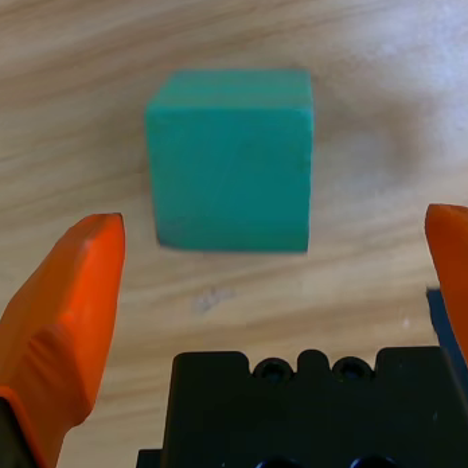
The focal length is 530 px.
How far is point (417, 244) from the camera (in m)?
0.180
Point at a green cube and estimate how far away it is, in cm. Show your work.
Location: (229, 133)
Edges: (149, 160), (311, 160)
Span in the image = 311 - 149 = 162 px
Physical span ≈ 3.9 cm
Distance from the camera = focal length × physical span / span in the image = 530 × 3.9 / 162 = 12.8 cm
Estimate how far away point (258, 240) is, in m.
0.138
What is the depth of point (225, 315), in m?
0.201
